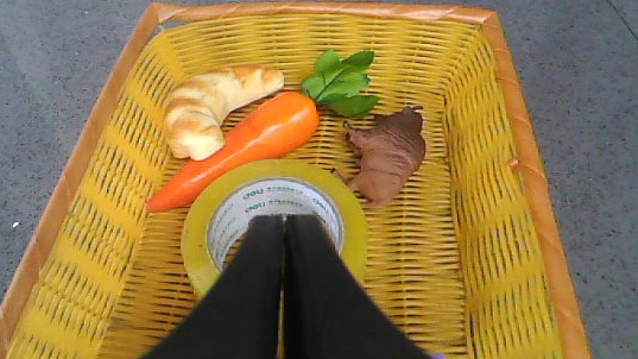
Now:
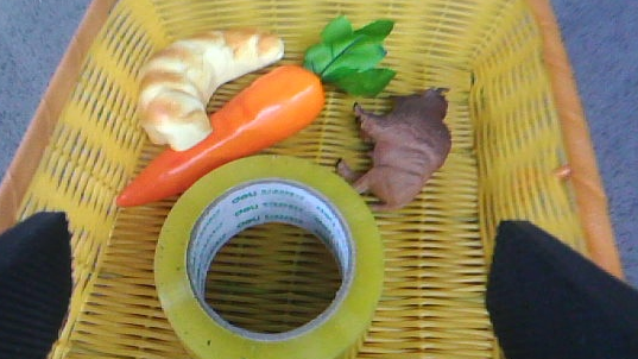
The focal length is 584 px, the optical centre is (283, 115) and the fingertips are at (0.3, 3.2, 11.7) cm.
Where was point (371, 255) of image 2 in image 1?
[357, 229]
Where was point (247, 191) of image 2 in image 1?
[255, 188]
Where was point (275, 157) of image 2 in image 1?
[277, 160]
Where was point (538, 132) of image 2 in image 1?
[495, 134]
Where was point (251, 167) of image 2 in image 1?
[258, 168]
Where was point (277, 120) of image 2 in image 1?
[280, 135]
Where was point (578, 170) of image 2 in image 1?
[525, 159]
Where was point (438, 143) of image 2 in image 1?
[415, 149]
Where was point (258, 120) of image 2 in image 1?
[264, 136]
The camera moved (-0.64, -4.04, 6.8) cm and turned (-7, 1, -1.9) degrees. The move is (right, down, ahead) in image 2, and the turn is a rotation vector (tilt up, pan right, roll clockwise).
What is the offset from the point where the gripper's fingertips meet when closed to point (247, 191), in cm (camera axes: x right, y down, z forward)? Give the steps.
Match in image 1: (255, 188)
Lens distortion: small
With the camera's turn undone = (255, 188) rotated by (7, -1, 1.9) degrees = (244, 115)
Parallax in y = 115 - 191 = -76 px
Pixels from centre = 115 - 115 = 0 px
Depth = (focal length · move down - pixels from centre · move ahead) / parallax = (584 · (-4.04) - 0 · 6.8) / (-76) = (-2359.36 - 0) / (-76) = -2359.36 / (-76) = 31.0 cm
Right of the camera = (x - centre x) · depth / focal length = (247 - 283) · 31.0 / 584 = -1.9 cm
Down from the camera = (y - centre y) · depth / focal length = (191 - 115) · 31.0 / 584 = 4.0 cm
From the fingertips = (right, down, depth) - fingertips = (-1.9, 4.0, 31.0) - (0.3, 3.2, 11.7) = (-2.2, 0.8, 19.3) cm
Between the fingers? no
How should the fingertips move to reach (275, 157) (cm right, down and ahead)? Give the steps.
Match in image 1: (277, 160)
Lens distortion: small
With the camera's turn undone = (277, 160) rotated by (7, -1, 1.9) degrees = (267, 88)
Parallax in y = 88 - 157 = -69 px
Pixels from centre = 88 - 115 = -27 px
Depth = (focal length · move down - pixels from centre · move ahead) / parallax = (584 · (-4.04) - (-27) · 6.8) / (-69) = (-2359.36 - (-183.6)) / (-69) = -2175.76 / (-69) = 31.5 cm
Right of the camera = (x - centre x) · depth / focal length = (275 - 283) · 31.5 / 584 = -0.4 cm
Down from the camera = (y - centre y) · depth / focal length = (157 - 115) · 31.5 / 584 = 2.3 cm
From the fingertips = (right, down, depth) - fingertips = (-0.4, 2.3, 31.5) - (0.3, 3.2, 11.7) = (-0.7, -0.9, 19.8) cm
Between the fingers? no
